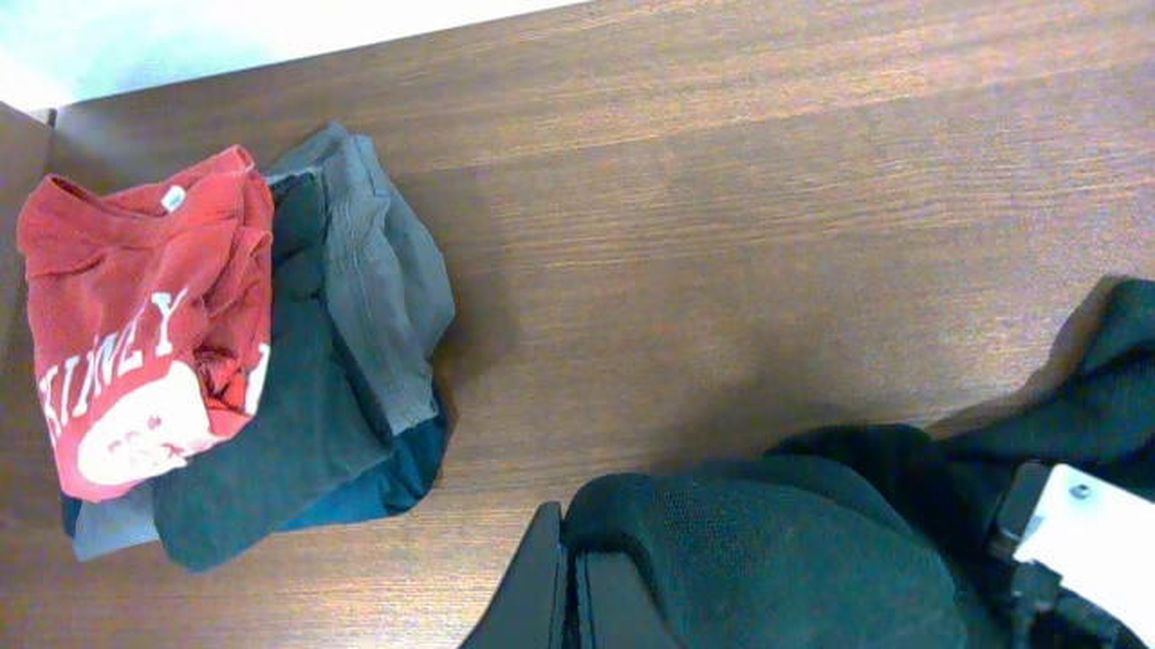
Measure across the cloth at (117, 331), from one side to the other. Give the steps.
Physical size ~ 14.0 cm
Opposite edges: (34, 344), (268, 308)
Apparent size = sqrt((268 - 34)**2 + (344 - 308)**2) = 237 px
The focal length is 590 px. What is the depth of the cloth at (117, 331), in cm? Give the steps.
Depth = focal length * physical size / apparent size = 590 * 14.0 / 237 = 34.9 cm
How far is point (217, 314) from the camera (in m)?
0.339
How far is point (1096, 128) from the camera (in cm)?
41.6
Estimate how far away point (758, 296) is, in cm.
42.9
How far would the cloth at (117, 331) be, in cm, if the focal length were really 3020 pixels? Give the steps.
Depth = focal length * physical size / apparent size = 3020 * 14.0 / 237 = 178.4 cm
